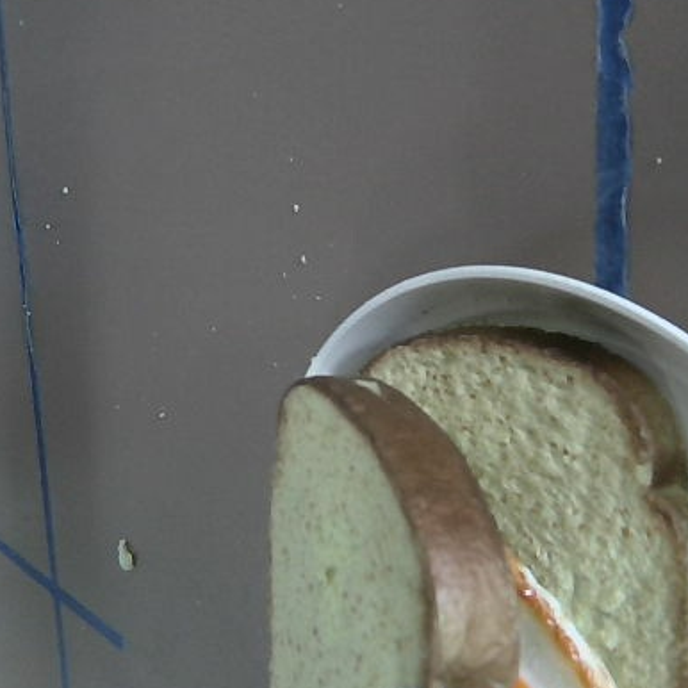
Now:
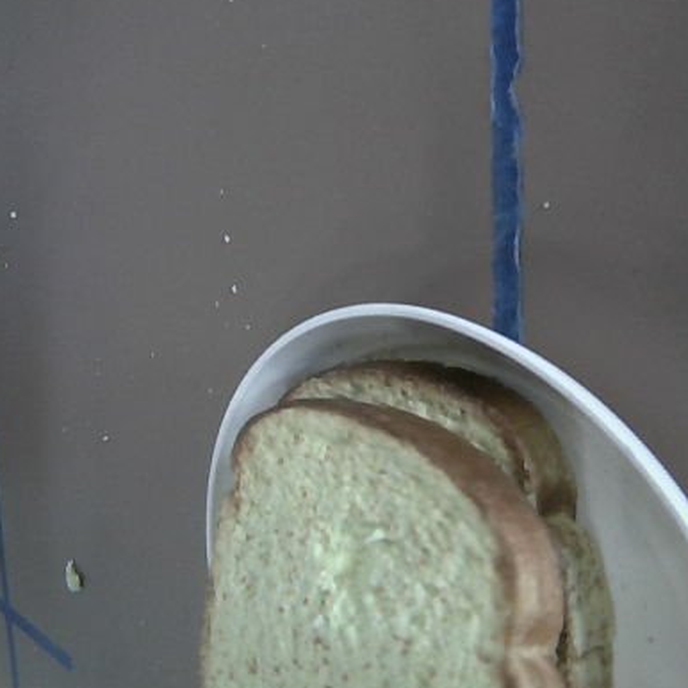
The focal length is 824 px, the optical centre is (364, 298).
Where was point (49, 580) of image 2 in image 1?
[99, 559]
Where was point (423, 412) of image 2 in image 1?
[523, 380]
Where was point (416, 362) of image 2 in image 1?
[513, 328]
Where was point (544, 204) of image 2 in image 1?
[655, 160]
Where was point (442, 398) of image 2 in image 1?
[547, 364]
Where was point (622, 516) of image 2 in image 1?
out of view
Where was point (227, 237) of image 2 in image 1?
[296, 207]
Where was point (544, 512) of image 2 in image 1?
[658, 483]
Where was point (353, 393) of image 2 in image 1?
[444, 360]
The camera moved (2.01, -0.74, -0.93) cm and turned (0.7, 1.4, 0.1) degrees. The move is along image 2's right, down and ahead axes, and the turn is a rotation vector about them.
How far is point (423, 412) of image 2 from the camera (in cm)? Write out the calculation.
Same point in image 1: (523, 380)
Lens distortion: small
Corrected for the turn = (523, 380) rotated by (-0.7, -1.4, -0.1) degrees = (503, 390)
Shift in x = 503 - 423 = 80 px
Pixels from centre = 503 - 364 = 139 px
Depth = (focal length * move right - pixels from centre * move ahead) / shift = (824 * 2.01 - 139 * (-0.93)) / 80 = (1656.24 - (-129.27)) / 80 = 1785.51 / 80 = 22.3 cm
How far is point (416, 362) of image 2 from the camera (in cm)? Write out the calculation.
Same point in image 1: (513, 328)
Lens distortion: small
Corrected for the turn = (513, 328) rotated by (-0.7, -1.4, -0.1) degrees = (492, 338)
Shift in x = 492 - 416 = 76 px
Pixels from centre = 492 - 364 = 128 px
Depth = (focal length * move right - pixels from centre * move ahead) / shift = (824 * 2.01 - 128 * (-0.93)) / 76 = (1656.24 - (-119.04)) / 76 = 1775.28 / 76 = 23.4 cm
